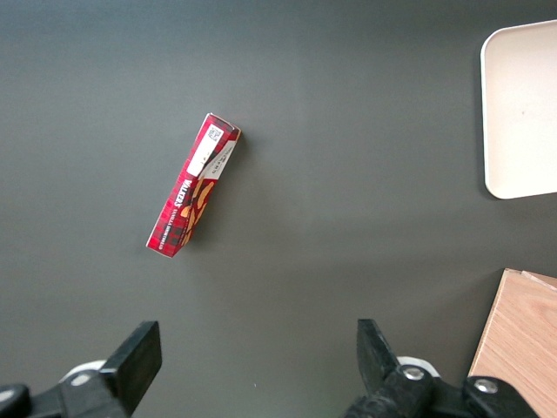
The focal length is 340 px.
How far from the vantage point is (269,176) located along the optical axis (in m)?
0.560

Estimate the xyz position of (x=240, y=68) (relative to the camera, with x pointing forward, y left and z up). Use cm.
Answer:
(53.0, 6.3, 22.9)

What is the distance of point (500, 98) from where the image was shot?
53.9 centimetres

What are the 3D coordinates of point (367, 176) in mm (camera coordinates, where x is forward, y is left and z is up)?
(560, -144, 62)

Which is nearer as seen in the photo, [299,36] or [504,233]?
[299,36]

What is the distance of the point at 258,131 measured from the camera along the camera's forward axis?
546mm

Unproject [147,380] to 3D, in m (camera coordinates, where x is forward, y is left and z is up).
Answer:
(0.125, 0.050, -0.062)

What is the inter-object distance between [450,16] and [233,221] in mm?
470

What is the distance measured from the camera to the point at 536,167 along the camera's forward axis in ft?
1.825

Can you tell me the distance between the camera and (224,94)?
536mm

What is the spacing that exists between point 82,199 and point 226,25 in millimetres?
368

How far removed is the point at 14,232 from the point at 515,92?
860mm

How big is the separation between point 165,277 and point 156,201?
13.3cm

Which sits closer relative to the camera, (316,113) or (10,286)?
(316,113)

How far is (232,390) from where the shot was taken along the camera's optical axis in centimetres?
62.1

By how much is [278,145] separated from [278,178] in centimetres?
5.4

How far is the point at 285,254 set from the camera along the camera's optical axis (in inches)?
22.85

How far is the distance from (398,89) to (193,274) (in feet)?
1.504

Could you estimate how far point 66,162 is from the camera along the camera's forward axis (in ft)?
1.817

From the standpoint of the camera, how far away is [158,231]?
1.557 ft

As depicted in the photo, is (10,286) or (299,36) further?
(10,286)
